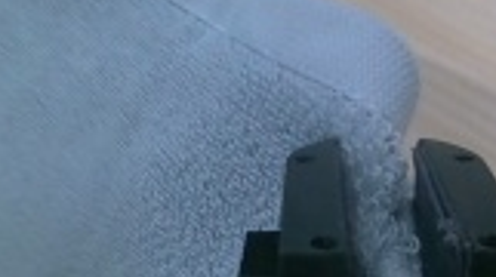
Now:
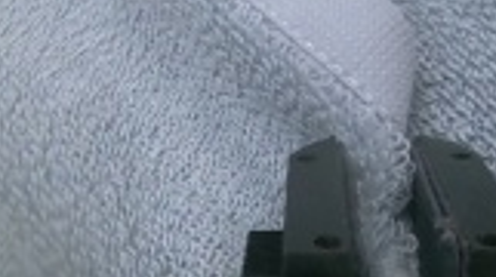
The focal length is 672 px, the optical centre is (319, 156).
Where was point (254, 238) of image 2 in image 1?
on the gripper
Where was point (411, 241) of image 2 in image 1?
moved
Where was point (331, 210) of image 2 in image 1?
on the gripper
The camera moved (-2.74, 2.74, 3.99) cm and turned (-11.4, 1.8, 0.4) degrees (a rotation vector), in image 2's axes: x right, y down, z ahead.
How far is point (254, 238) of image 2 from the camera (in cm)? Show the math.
Match in image 1: it moves with the camera, so can't triangulate
Depth ≈ 8.5 cm
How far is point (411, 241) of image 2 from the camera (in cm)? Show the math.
Match in image 1: it moved, so can't triangulate
Depth ≈ 9.4 cm
